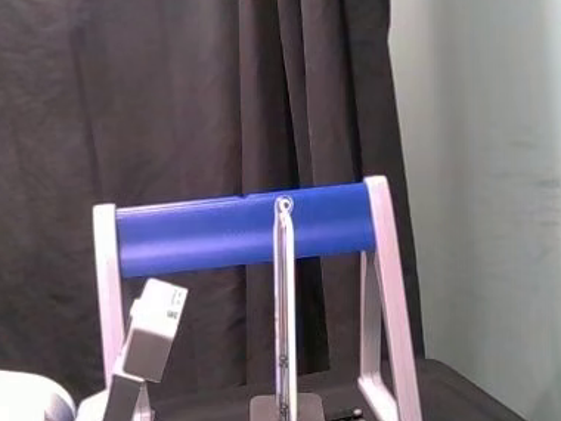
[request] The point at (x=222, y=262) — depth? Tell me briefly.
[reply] Seen from the camera, the point at (x=222, y=262) lies at a depth of 0.574m.
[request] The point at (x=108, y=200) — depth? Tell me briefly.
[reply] Seen from the camera, the point at (x=108, y=200) lies at a depth of 1.263m.
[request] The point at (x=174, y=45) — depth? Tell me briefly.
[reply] Seen from the camera, the point at (x=174, y=45) lies at a depth of 1.200m.
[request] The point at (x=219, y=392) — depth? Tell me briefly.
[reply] Seen from the camera, the point at (x=219, y=392) lies at a depth of 0.760m.
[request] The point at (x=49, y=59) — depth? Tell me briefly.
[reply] Seen from the camera, the point at (x=49, y=59) lies at a depth of 1.231m.
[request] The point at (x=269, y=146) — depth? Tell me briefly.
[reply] Seen from the camera, the point at (x=269, y=146) lies at a depth of 1.085m.
